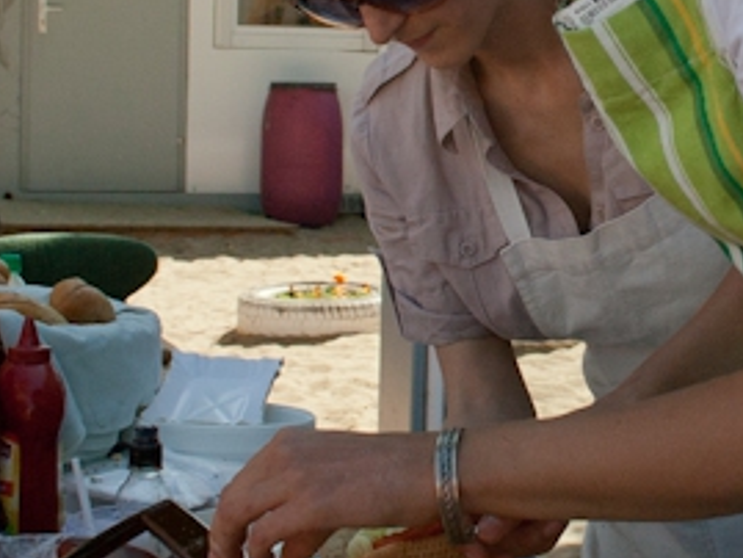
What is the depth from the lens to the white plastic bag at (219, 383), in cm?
296.0
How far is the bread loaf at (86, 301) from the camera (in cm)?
285.5
